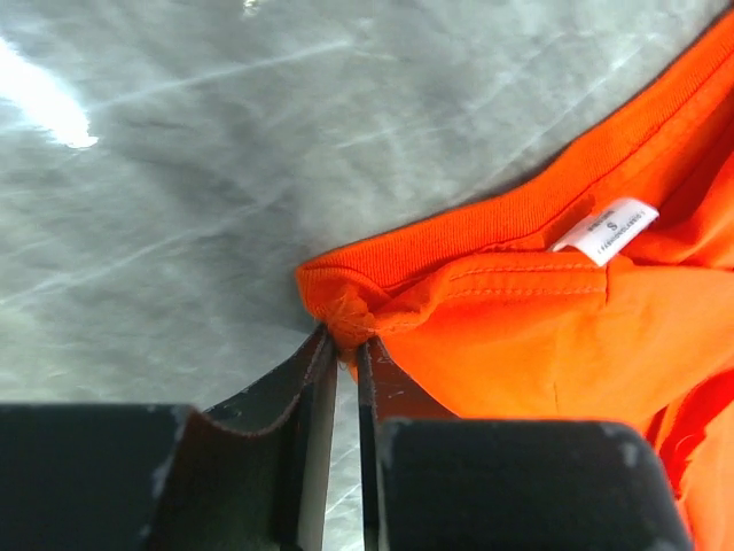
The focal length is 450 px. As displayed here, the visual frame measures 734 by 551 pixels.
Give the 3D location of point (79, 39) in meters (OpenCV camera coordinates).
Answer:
(-0.058, -0.048, 0.090)

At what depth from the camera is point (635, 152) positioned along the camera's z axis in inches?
5.90

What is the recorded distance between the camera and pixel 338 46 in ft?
0.35

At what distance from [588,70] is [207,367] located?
15.0 centimetres

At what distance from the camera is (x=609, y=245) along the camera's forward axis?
0.14m

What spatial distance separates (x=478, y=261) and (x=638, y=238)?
0.201 feet

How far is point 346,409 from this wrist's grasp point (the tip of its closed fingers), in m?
0.04

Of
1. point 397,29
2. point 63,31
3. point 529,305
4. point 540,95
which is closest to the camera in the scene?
point 63,31

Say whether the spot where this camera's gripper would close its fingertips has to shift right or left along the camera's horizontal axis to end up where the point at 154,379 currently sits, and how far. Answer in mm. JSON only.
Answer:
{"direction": "left", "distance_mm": 60}

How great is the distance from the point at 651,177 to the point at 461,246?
74mm

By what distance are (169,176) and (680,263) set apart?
0.563 ft

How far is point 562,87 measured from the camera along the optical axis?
0.13 metres

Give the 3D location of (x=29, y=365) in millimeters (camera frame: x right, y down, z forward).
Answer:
(-93, 24, 123)

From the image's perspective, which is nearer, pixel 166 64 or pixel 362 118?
pixel 166 64

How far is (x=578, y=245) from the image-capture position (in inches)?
5.66

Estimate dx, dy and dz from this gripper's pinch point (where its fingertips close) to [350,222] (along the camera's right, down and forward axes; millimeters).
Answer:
(1, -34, -16)

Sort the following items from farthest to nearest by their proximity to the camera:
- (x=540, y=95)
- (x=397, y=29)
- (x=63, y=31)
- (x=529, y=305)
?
(x=529, y=305), (x=540, y=95), (x=397, y=29), (x=63, y=31)

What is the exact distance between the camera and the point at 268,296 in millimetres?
137

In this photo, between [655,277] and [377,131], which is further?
[655,277]

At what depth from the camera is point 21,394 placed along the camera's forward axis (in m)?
0.13

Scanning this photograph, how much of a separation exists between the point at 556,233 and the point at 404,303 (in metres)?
0.06

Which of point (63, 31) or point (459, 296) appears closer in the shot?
point (63, 31)

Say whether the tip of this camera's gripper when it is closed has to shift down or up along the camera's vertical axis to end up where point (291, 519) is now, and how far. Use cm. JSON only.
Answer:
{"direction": "down", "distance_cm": 2.2}

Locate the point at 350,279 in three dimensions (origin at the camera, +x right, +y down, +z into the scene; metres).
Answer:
(-0.005, 0.000, 0.136)

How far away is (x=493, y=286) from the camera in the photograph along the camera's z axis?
0.498 feet

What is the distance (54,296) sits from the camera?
0.12 m
